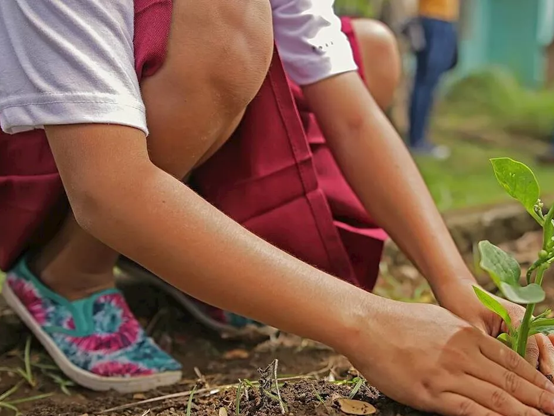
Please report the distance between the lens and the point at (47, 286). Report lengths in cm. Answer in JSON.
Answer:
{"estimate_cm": 126.6}
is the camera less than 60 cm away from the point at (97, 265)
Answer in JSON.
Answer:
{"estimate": false}
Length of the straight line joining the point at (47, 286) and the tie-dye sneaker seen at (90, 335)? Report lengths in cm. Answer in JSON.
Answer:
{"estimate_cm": 7.8}
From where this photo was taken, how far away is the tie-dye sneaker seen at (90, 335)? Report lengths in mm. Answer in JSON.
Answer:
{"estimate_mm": 1242}
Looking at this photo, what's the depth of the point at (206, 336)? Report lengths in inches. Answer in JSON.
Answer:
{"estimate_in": 55.0}
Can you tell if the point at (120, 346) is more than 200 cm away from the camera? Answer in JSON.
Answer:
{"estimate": false}
